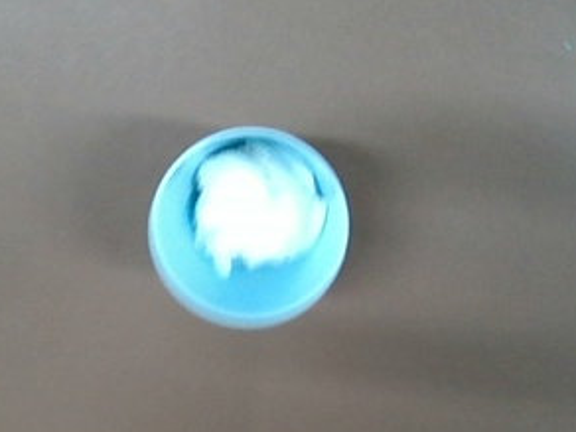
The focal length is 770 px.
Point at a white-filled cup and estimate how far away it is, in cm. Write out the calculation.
Pixel: (247, 225)
Edges: (248, 127), (248, 328)
Size in the image = 328 − 127 = 201 px
True size ≈ 8.6 cm
Depth = focal length × true size ÷ size in the image = 770 × 8.6 ÷ 201 = 32.9 cm
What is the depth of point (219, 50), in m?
0.357
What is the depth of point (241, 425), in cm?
41.2
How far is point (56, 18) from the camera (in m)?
0.357
